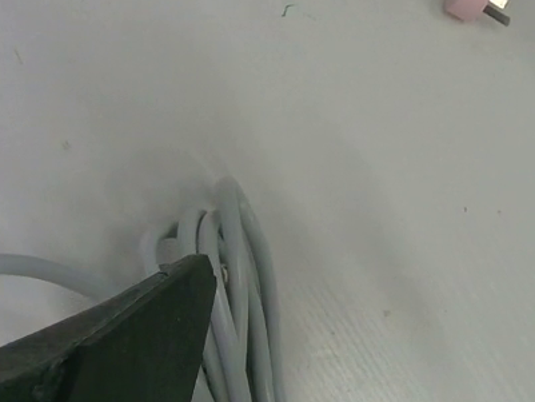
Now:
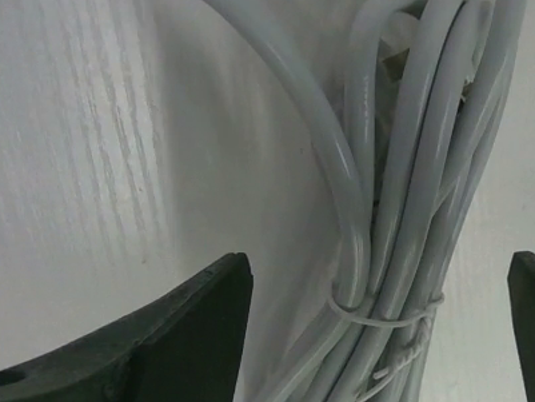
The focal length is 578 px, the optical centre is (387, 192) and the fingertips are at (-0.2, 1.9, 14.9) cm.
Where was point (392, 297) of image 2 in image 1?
out of view
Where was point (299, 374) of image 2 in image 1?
out of view
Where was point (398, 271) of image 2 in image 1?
[237, 398]
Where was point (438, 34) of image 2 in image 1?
[190, 243]
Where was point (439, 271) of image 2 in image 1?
[277, 394]
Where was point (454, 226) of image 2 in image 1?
[269, 359]
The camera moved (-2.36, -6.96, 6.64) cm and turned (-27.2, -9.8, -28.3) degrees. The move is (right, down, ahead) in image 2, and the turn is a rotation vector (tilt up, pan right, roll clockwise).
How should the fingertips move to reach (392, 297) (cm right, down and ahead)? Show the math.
Match in image 1: out of view, so can't triangulate
Depth ≈ 14.9 cm
Right of the camera = (x - centre x) × depth / focal length = (392 - 387) × 14.9 / 578 = 0.1 cm
Down from the camera = (y - centre y) × depth / focal length = (297 - 192) × 14.9 / 578 = 2.7 cm
Offset = (right, down, depth) - fingertips = (0.1, 2.7, 14.9) - (-0.2, 1.9, 14.9) = (0.3, 0.8, 0.0) cm
Between the fingers? yes
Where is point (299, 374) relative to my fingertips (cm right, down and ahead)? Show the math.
Match in image 1: out of view, so can't triangulate
Depth ≈ 16.0 cm
Right of the camera = (x - centre x) × depth / focal length = (299 - 387) × 16.0 / 578 = -2.4 cm
Down from the camera = (y - centre y) × depth / focal length = (374 - 192) × 16.0 / 578 = 5.0 cm
Offset = (right, down, depth) - fingertips = (-2.4, 5.0, 16.0) - (-0.2, 1.9, 14.9) = (-2.2, 3.1, 1.1) cm
Between the fingers? no
